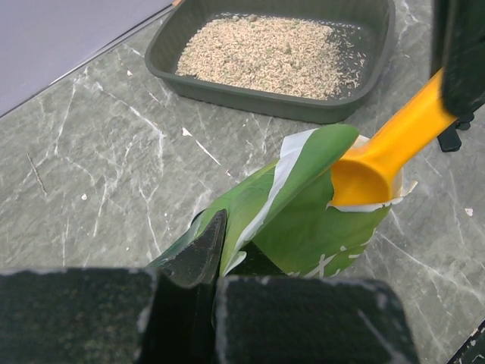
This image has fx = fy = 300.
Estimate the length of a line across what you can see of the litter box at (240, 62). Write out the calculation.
Actual size: about 34.6 cm
Opposite edges: (145, 62), (386, 62)
Size in the image = 386 - 145 = 241 px
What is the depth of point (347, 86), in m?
0.446
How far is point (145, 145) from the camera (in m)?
0.461
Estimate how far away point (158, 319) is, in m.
0.038
